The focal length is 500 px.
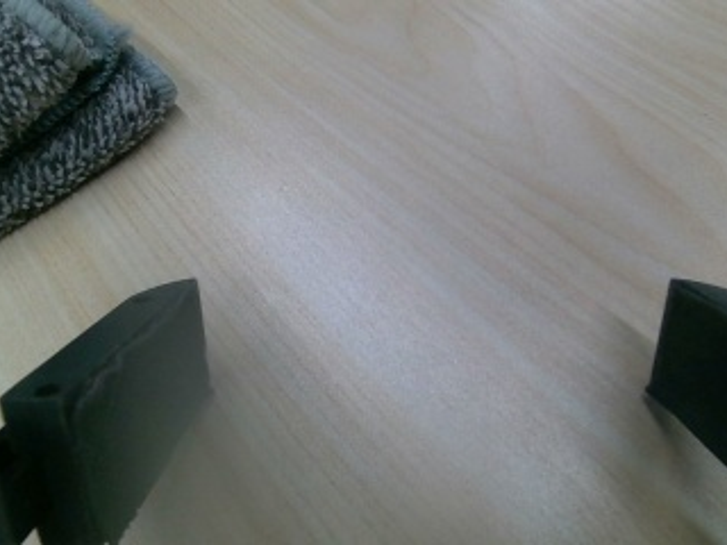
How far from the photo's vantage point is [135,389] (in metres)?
0.066

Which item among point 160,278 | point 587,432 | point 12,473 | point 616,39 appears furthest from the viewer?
point 616,39

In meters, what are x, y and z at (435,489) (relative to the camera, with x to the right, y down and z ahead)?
(0.013, 0.040, 0.090)

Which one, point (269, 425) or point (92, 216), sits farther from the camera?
point (92, 216)

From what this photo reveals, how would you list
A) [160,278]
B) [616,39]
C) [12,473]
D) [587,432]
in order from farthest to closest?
[616,39] → [160,278] → [587,432] → [12,473]

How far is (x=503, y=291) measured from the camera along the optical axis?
10.7 centimetres

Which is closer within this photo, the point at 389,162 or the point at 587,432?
the point at 587,432

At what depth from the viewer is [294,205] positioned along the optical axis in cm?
12.0

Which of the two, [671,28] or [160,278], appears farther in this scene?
[671,28]

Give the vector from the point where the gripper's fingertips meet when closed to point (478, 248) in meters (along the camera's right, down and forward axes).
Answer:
(0.012, -0.012, 0.000)

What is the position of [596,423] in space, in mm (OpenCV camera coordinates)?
(45, 29, 93)

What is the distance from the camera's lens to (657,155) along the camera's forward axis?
0.122m

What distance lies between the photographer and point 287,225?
4.62 inches

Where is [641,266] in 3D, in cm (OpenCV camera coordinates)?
(6.2, -0.1, 10.8)

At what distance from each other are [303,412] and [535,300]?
0.054 meters

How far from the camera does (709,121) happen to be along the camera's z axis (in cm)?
12.6

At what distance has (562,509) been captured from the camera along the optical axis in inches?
3.41

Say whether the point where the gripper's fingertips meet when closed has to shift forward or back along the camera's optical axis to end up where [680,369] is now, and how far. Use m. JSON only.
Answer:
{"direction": "back", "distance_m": 0.034}

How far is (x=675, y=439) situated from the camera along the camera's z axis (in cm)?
9.1

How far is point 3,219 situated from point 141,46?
0.220 ft

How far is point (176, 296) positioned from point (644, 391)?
0.292ft

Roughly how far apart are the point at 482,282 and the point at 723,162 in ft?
0.237

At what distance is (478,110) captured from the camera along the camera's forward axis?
0.131m

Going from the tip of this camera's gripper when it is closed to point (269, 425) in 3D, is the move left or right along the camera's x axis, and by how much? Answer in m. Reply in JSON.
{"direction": "left", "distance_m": 0.032}

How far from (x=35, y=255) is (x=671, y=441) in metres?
0.142

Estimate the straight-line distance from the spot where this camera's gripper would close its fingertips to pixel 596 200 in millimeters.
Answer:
49
